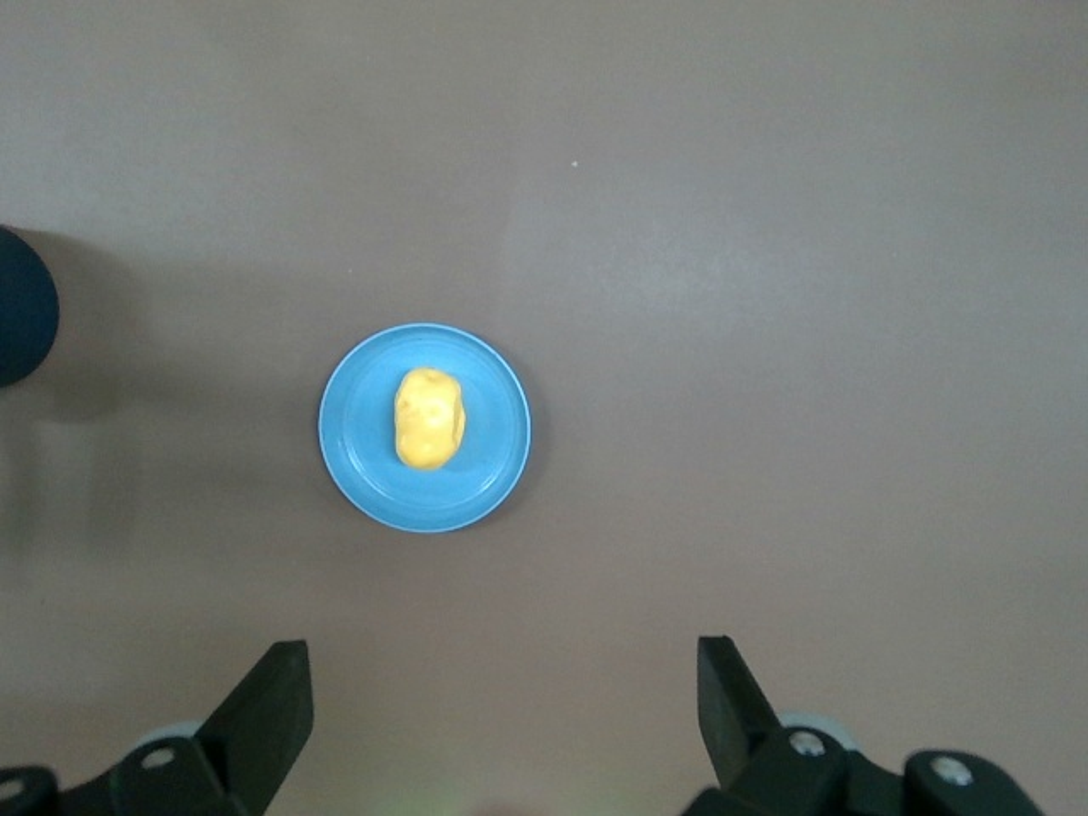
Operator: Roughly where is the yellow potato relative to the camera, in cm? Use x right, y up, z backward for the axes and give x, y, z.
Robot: -10.6, -0.1, -58.5
